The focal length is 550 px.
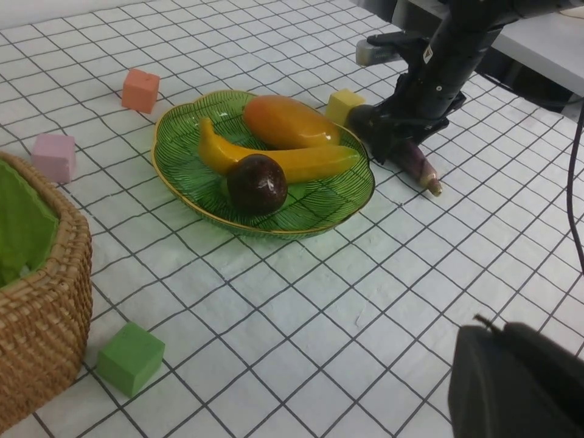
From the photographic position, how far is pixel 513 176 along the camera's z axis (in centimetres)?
78.5

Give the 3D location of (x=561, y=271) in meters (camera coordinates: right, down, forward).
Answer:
(0.314, 0.062, 0.649)

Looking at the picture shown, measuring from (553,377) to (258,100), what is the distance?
0.603 m

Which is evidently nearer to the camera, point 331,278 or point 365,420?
point 365,420

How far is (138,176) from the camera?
60.0cm

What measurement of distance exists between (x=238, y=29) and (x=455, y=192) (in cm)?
46.1

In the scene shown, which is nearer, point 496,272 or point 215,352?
point 215,352

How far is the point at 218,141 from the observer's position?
0.602 metres

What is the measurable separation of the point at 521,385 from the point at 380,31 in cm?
105.7

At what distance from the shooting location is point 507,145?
2.788ft

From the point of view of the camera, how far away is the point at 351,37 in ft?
3.308

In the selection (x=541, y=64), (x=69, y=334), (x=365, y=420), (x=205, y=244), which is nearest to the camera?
(x=69, y=334)

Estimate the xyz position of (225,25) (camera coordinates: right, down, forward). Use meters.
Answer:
(-0.111, -0.326, 0.927)

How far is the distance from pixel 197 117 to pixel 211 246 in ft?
0.603

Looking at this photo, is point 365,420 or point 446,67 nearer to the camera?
point 365,420

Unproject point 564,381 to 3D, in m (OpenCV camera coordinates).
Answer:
(0.046, 0.027, 0.093)

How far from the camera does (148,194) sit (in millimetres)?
585

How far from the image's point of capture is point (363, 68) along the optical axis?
36.41 inches

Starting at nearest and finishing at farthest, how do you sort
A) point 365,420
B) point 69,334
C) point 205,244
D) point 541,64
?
point 69,334 → point 365,420 → point 205,244 → point 541,64

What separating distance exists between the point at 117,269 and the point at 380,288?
0.263 meters

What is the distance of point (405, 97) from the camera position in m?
0.647

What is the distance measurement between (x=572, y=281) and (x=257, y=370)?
398mm

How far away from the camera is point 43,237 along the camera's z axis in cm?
38.2
